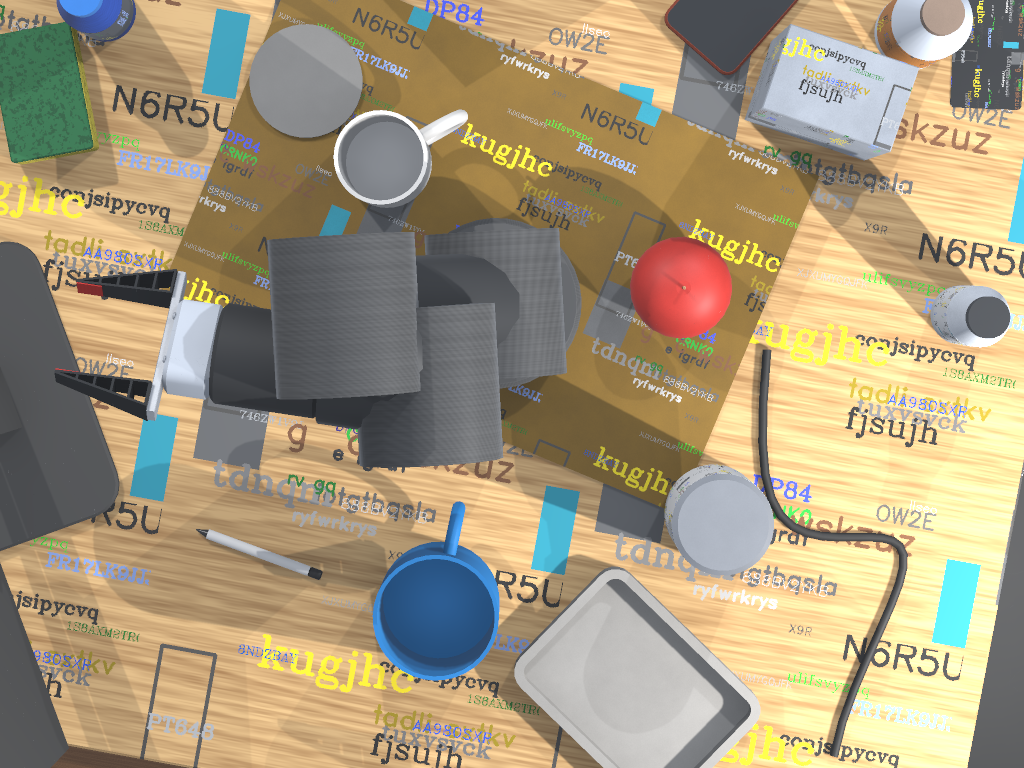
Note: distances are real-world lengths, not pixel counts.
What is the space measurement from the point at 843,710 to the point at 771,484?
0.181 m

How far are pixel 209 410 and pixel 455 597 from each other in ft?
0.771

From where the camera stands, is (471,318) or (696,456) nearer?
(471,318)

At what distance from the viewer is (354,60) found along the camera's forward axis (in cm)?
218.5

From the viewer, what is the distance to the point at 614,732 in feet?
7.242

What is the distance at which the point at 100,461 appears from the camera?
7.195 ft

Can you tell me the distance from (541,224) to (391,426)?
32.8cm

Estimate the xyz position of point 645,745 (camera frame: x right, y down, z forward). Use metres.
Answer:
(0.102, 0.275, 2.208)

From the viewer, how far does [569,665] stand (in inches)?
86.83

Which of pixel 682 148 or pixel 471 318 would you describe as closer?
pixel 471 318

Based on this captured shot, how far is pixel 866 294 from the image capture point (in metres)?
2.198

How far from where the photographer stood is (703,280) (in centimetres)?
212.8

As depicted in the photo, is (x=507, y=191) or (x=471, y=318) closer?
(x=471, y=318)

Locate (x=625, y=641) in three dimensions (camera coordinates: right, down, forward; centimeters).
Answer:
(8.6, 19.6, 220.5)

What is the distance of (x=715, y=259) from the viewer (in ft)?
7.021

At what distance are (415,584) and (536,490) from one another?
0.116 m

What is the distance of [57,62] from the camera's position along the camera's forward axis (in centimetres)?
215.6

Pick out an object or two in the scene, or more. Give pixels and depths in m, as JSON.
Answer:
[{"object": "can", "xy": [719, 520], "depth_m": 2.092}, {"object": "mug", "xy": [437, 608], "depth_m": 2.203}]
